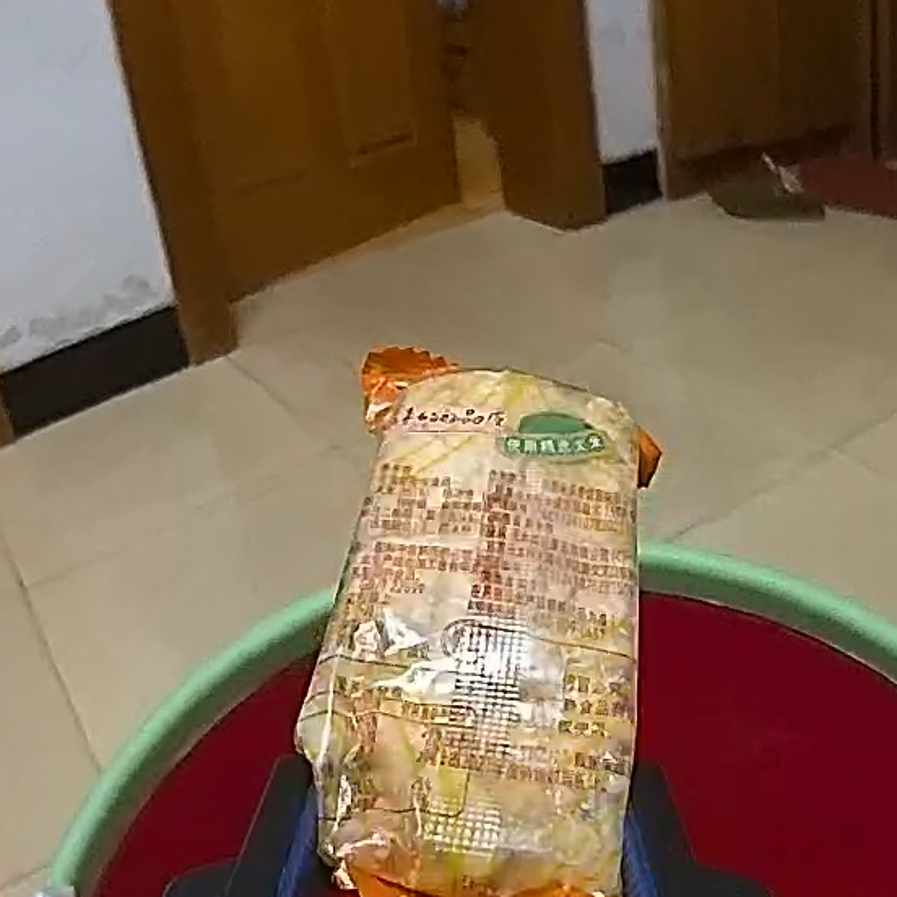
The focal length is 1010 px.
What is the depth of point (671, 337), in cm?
165.2
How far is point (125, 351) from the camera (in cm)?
170.8
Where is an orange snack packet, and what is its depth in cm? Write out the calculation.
Position in the image: (486, 670)
Edges: (322, 640), (637, 670)
Size in pixels = √((637 - 322)² + (670 - 640)²) = 316 px
Actual size ≈ 3.8 cm
Depth = focal length × actual size / size in pixels = 1010 × 3.8 / 316 = 12.1 cm
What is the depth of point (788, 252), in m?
1.93
